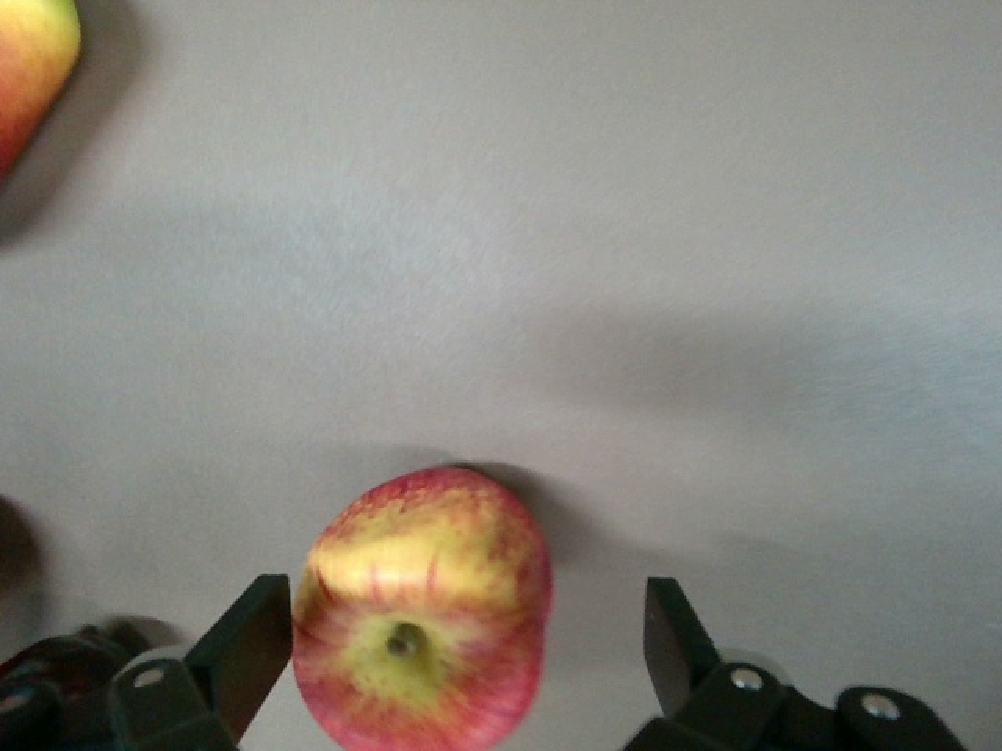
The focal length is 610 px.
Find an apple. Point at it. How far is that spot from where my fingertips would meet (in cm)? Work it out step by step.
Where the fingertips would meet: pixel (467, 611), depth ≈ 16.4 cm
Apple: pixel (426, 590), depth ≈ 14.1 cm
Forward = object depth - fingertip depth = 14.1 - 16.4 = -2.3 cm
Right of the fingertips ≈ -0.8 cm
Down from the fingertips ≈ -1.4 cm
Total distance = √(forward² + right² + down²) = √((-2.3)² + (-0.8)² + (-1.4)²) = 2.8 cm
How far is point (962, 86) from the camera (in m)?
0.168
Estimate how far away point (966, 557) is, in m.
0.182
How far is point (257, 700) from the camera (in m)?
0.132
